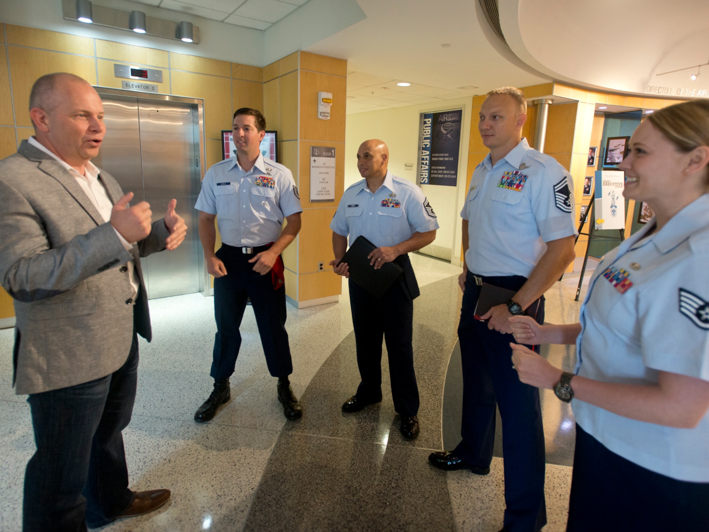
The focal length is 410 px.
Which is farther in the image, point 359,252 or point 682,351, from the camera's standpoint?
point 359,252

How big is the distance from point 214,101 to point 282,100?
0.81 meters

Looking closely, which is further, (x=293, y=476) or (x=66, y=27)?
(x=66, y=27)

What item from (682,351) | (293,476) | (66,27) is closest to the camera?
(682,351)

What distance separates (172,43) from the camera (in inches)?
178

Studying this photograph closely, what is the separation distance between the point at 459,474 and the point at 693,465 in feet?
4.94

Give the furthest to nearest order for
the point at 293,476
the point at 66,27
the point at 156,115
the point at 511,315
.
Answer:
the point at 156,115
the point at 66,27
the point at 293,476
the point at 511,315

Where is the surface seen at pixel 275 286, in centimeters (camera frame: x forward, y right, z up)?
(271, -51, -14)

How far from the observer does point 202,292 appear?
213 inches

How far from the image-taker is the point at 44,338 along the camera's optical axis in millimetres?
1342

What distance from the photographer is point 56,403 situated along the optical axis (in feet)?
4.59

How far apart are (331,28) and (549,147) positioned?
4.17 meters

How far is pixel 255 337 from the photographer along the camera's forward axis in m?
4.03

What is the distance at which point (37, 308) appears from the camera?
1335mm

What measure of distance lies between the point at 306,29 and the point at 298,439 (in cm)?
386

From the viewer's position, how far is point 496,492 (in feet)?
6.94

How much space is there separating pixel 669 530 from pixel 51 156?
2038 millimetres

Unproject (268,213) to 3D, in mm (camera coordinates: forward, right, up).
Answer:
(2723, -564, 345)

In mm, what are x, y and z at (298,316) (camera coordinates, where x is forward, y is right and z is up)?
(4693, -630, -574)

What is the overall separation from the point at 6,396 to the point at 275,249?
2222 millimetres

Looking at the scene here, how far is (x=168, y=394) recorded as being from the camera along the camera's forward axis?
3.00 m

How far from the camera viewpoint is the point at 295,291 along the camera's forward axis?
16.4 ft

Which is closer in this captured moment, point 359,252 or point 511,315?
point 511,315
